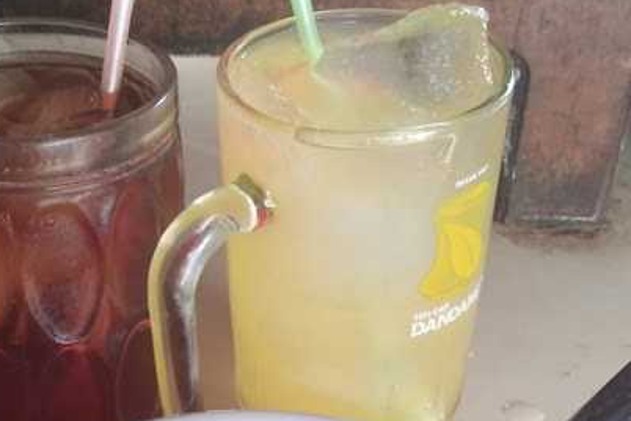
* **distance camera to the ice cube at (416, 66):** 20.3 in
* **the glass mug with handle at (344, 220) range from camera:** 19.7 in
